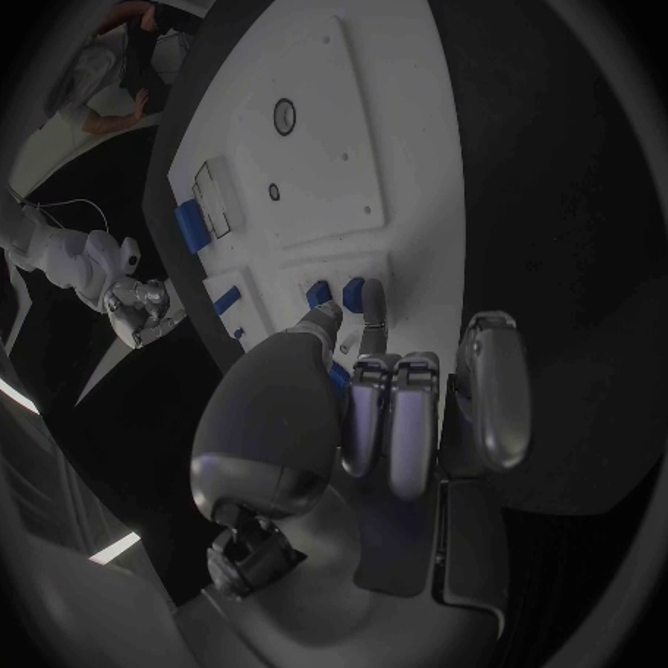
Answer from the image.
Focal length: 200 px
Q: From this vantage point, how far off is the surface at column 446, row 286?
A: It's 12.3 centimeters away.
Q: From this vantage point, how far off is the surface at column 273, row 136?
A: It's 12.0 centimeters away.
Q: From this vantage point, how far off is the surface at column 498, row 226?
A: It's 8.8 centimeters away.
